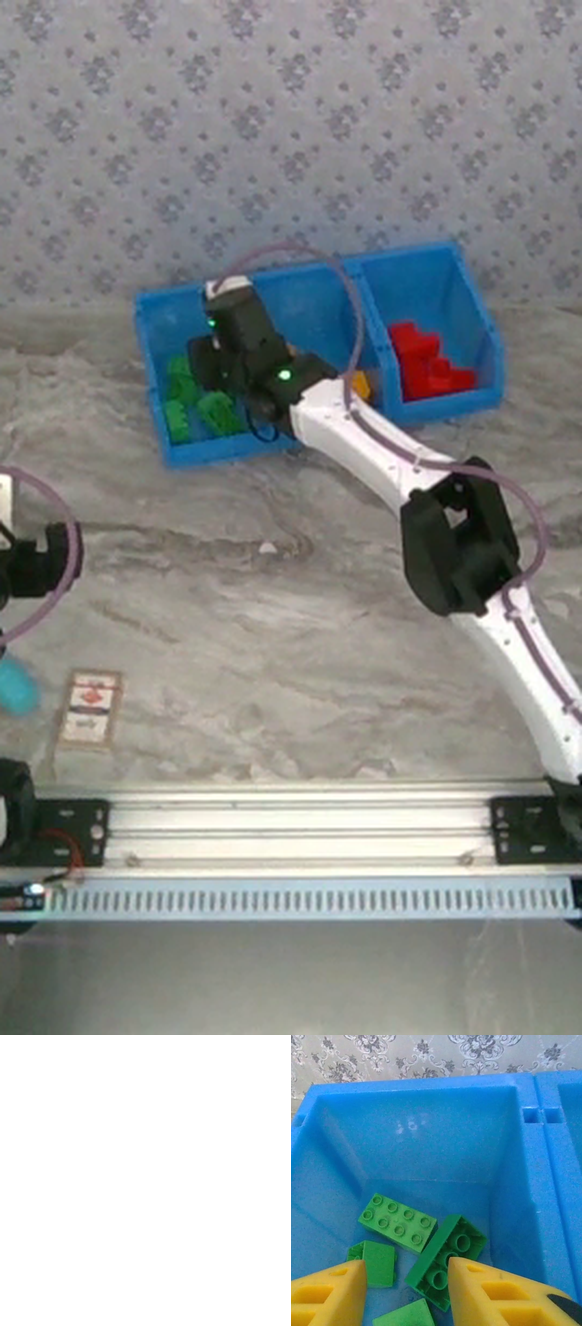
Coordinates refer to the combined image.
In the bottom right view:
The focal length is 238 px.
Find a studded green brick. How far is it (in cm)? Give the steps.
Location: (397, 1222)
Endpoints: (389, 1238), (406, 1205)
Size in pixels = sqrt((406 - 389)^2 + (1238 - 1205)^2) = 37 px
Actual size: about 3.1 cm
Distance = focal length * actual size / size in pixels = 238 * 3.1 / 37 = 19.9 cm
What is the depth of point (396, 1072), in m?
0.27
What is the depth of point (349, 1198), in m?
0.22
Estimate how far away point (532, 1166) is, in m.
0.11
